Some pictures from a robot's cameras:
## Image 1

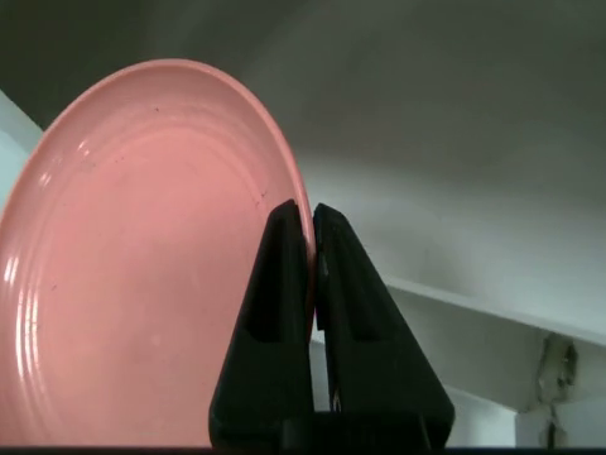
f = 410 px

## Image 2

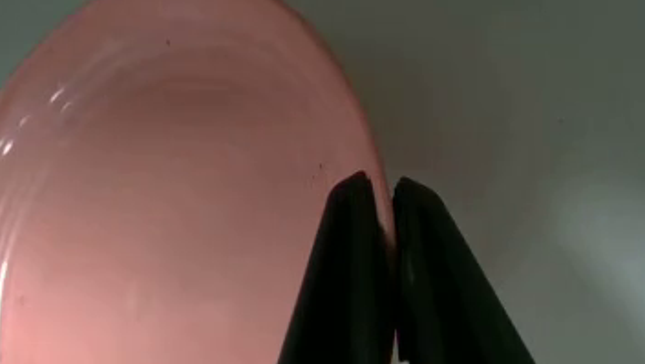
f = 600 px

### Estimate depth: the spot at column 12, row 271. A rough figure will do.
0.18 m

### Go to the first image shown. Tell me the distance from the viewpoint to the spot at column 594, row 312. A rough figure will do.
0.21 m

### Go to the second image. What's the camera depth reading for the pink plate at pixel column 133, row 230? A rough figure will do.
0.17 m

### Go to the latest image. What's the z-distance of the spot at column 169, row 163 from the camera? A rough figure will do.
0.17 m

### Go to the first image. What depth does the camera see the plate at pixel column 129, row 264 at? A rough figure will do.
0.16 m

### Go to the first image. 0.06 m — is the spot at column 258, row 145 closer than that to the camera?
nope

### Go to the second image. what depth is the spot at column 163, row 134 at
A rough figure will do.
0.17 m

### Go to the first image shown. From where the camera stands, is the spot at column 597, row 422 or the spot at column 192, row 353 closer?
the spot at column 192, row 353

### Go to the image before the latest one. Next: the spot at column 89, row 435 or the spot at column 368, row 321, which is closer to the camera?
the spot at column 368, row 321

